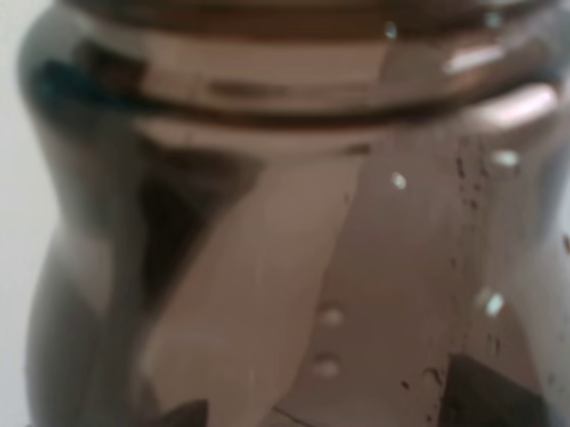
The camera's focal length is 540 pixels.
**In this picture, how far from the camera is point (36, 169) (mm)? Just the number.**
246

